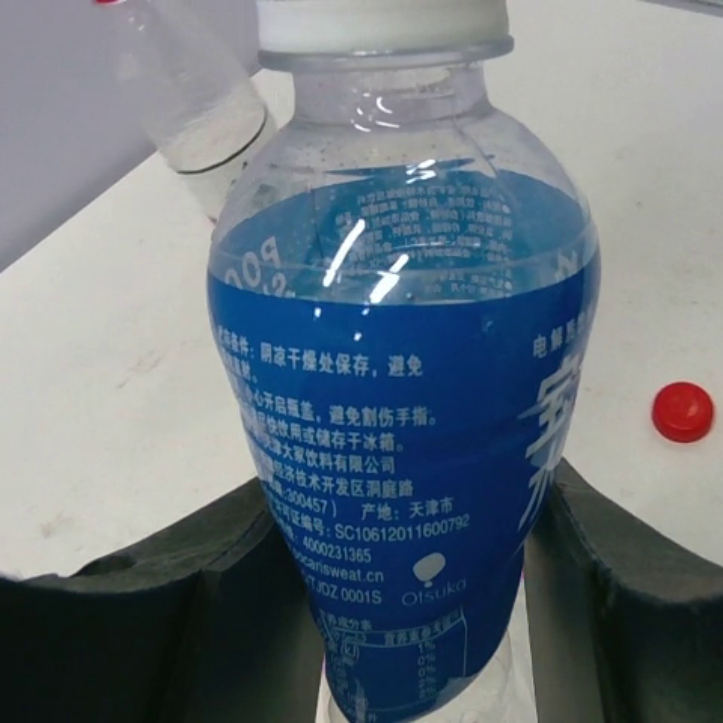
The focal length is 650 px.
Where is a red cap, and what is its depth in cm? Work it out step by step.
Position in the image: (681, 402)
Endpoints: (652, 411), (713, 411)
Apparent size = 713 - 652 = 61 px
Real size ≈ 3.1 cm
Distance = focal length × real size / apparent size = 650 × 3.1 / 61 = 33.0 cm
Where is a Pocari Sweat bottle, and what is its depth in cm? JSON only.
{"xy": [407, 255], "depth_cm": 7.3}
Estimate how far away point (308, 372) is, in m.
0.073
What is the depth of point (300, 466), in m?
0.080
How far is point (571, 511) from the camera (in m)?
0.096
